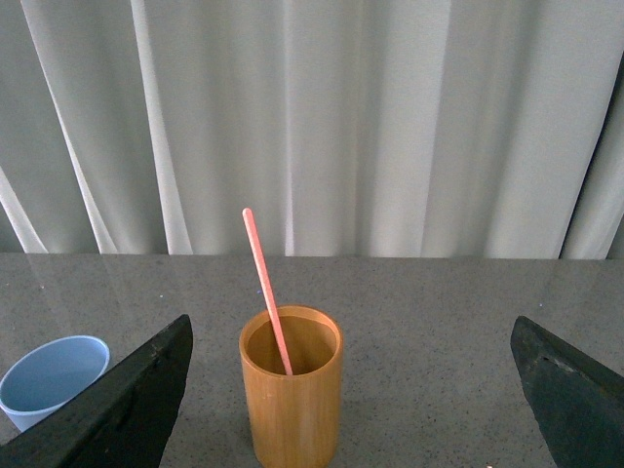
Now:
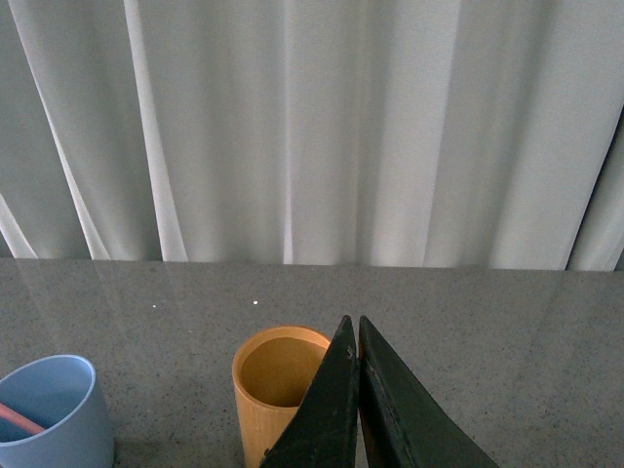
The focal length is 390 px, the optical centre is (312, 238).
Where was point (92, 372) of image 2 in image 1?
[106, 351]
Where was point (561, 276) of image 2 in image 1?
[554, 264]
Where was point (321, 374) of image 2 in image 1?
on the gripper
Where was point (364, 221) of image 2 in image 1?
[362, 214]
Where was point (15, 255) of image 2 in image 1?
[26, 250]
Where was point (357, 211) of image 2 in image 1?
[356, 203]
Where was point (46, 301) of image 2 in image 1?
[57, 293]
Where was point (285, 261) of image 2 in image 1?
[286, 253]
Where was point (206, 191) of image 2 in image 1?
[210, 186]
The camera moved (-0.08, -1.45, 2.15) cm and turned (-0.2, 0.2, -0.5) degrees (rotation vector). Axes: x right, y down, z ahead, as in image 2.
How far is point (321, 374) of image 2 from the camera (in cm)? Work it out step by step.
Match in image 1: it moves with the camera, so can't triangulate
Depth ~ 7.6 cm
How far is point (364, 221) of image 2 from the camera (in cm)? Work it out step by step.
Match in image 1: (362, 214)
Lens distortion: small
With the camera's turn undone = (362, 214) rotated by (0.2, -0.2, 0.5) degrees = (361, 213)
Shift in y = 213 - 221 = -8 px, too small to triangulate
Depth ~ 61.5 cm
